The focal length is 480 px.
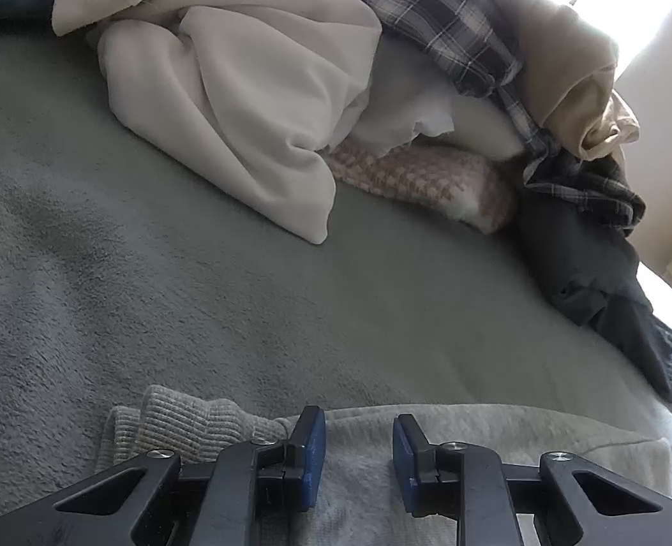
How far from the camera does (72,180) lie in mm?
189

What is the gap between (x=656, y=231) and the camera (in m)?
1.685

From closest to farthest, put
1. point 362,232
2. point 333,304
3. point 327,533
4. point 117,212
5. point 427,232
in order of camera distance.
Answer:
point 327,533 < point 117,212 < point 333,304 < point 362,232 < point 427,232

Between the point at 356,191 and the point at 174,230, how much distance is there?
0.174 m

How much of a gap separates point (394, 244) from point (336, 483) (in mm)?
199

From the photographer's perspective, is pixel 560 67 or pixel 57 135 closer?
pixel 57 135

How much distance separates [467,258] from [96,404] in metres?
0.294

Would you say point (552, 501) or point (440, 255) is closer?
point (552, 501)

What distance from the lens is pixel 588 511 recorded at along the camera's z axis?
6.4 centimetres

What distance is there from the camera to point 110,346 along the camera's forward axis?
0.458 feet

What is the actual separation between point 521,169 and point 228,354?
345 millimetres

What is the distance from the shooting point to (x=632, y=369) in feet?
1.213

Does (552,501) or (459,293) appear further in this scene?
(459,293)

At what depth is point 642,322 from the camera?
37.8 cm

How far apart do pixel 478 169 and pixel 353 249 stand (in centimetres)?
17.9

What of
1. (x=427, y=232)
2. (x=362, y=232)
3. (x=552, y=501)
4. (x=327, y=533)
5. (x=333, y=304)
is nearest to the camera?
(x=552, y=501)

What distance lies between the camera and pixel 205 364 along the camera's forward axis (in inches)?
6.12

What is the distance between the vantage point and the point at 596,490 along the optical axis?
2.96 inches

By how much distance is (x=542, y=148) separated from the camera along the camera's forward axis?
38.1 centimetres

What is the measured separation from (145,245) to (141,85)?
126 mm

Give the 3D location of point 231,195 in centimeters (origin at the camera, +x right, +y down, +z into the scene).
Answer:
(-5.6, -4.2, 25.0)

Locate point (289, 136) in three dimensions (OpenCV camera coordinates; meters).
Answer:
(-0.025, -0.073, 0.250)

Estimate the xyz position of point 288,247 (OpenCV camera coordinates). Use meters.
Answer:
(-0.024, -0.013, 0.241)
